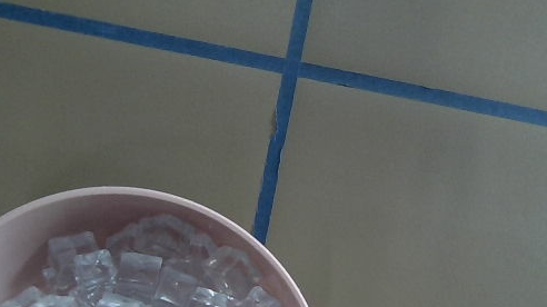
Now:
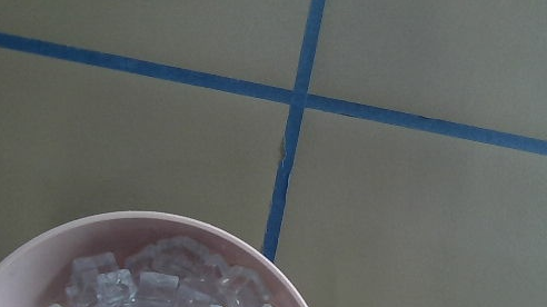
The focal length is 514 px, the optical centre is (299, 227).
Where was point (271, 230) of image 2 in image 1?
[263, 208]
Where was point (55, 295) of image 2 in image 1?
[31, 277]
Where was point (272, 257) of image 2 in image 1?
[263, 237]
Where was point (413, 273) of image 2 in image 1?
[412, 253]
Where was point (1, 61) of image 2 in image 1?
out of view
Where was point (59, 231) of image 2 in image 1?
[29, 209]
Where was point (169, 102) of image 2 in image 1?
[153, 71]
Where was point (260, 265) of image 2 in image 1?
[249, 246]
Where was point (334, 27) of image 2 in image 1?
out of view
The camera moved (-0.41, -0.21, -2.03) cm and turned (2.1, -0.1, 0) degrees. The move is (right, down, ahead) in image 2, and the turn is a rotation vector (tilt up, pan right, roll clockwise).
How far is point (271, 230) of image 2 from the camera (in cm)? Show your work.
Same point in image 1: (263, 208)
Lens distortion: small
Without the rotation = (263, 208) rotated by (-2.1, 0.1, 0) degrees = (264, 227)
Shift in x = 264 - 271 = -7 px, too small to triangulate
Depth by eye ~ 36.2 cm
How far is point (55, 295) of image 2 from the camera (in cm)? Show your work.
Same point in image 1: (31, 277)
Lens distortion: small
Without the rotation = (31, 277) rotated by (-2.1, 0.1, 0) degrees = (31, 296)
Shift in x = 31 - 55 = -24 px
Pixels from centre = 31 - 299 = -268 px
Depth = (focal length * move right - pixels from centre * move ahead) / shift = (514 * (-0.41) - (-268) * (-2.03)) / (-24) = (-210.74 - 544.04) / (-24) = -754.78 / (-24) = 31.4 cm
